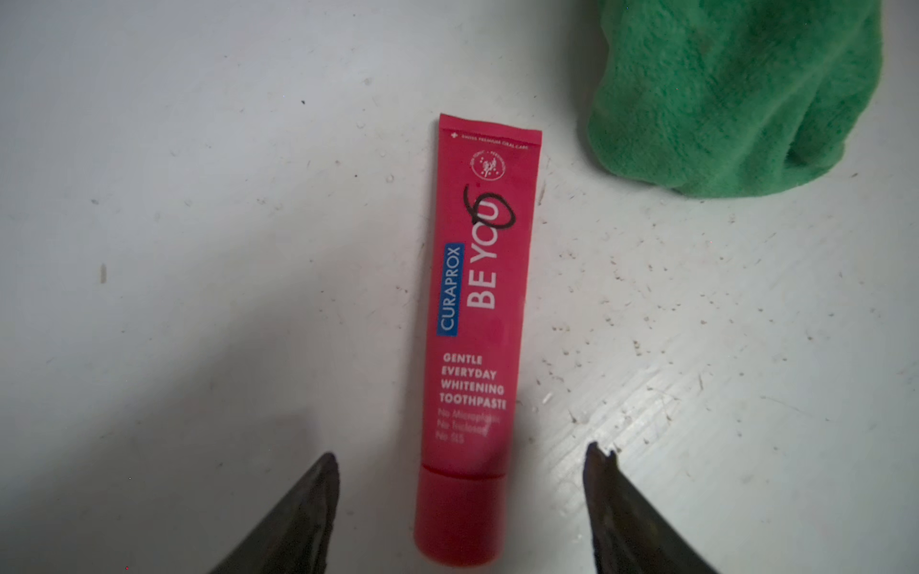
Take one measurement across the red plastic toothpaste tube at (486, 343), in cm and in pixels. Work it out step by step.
Real span ~ 3.4 cm
Edges: (427, 338), (520, 347)
Apparent span = sqrt((520 - 427)**2 + (347 - 338)**2) = 93 px
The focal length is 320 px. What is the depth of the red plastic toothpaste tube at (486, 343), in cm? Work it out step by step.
Depth = focal length * real span / apparent span = 320 * 3.4 / 93 = 11.7 cm
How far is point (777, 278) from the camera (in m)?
0.127
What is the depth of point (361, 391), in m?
0.122
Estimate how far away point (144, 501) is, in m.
0.117
